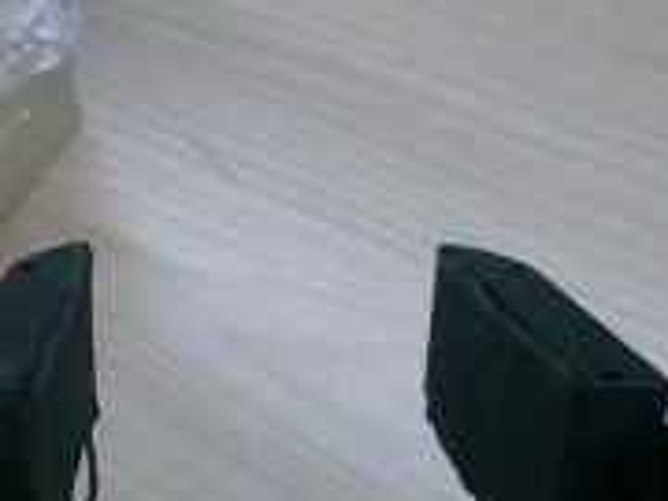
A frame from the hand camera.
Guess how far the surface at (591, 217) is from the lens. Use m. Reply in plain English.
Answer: The surface at (591, 217) sits about 0.269 metres away.
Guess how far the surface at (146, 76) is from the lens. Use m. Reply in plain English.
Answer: The surface at (146, 76) sits about 0.282 metres away.
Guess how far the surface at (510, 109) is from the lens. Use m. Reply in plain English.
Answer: The surface at (510, 109) sits about 0.290 metres away.
